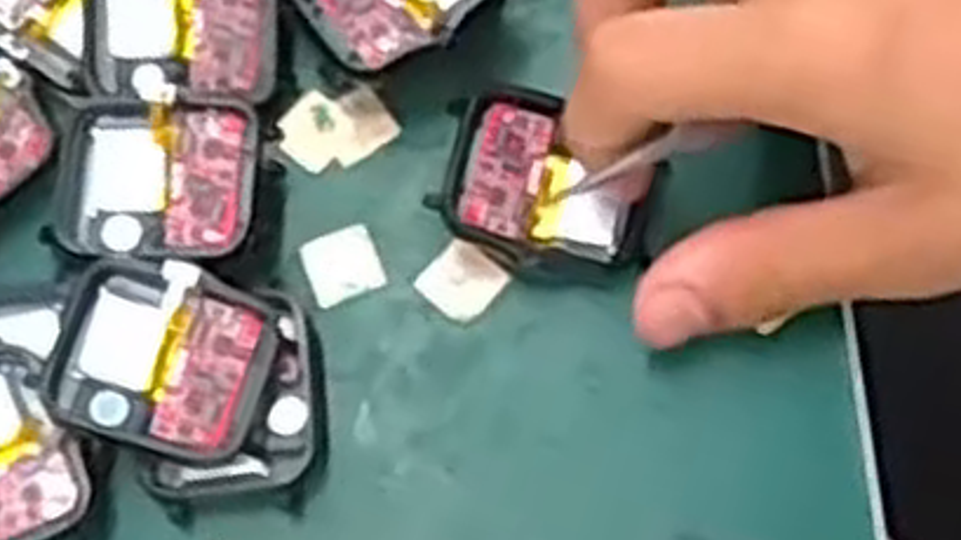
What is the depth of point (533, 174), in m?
0.354
